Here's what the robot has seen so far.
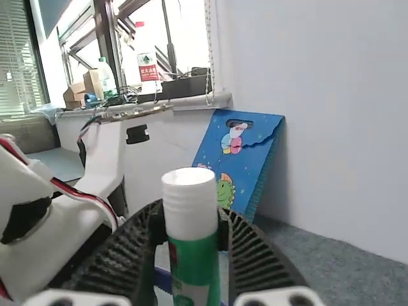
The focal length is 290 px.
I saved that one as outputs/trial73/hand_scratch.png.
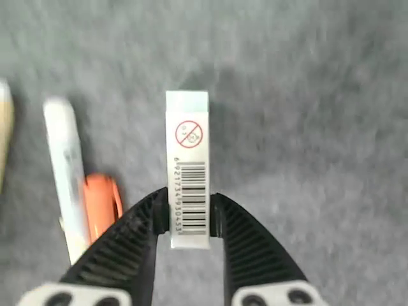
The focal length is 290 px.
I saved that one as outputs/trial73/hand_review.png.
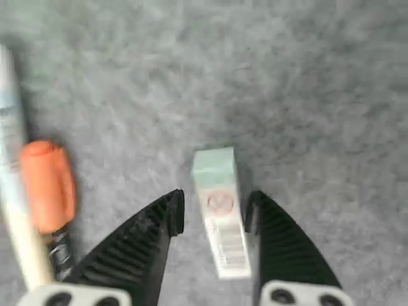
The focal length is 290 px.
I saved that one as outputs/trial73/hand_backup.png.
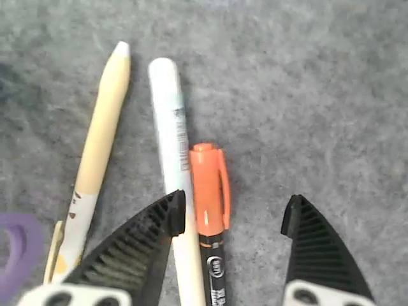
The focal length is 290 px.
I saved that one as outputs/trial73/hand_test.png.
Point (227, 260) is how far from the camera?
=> 5.7 in
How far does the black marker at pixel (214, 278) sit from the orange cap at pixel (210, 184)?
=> 1.8 in
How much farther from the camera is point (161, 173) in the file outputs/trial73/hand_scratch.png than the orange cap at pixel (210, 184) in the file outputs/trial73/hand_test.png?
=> 33.5 in
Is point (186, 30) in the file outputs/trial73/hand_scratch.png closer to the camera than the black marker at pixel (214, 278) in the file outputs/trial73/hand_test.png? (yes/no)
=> no
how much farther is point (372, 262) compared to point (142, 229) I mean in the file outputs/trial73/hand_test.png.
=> 1.5 in
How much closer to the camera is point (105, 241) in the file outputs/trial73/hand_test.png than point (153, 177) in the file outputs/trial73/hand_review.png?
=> 1.9 in
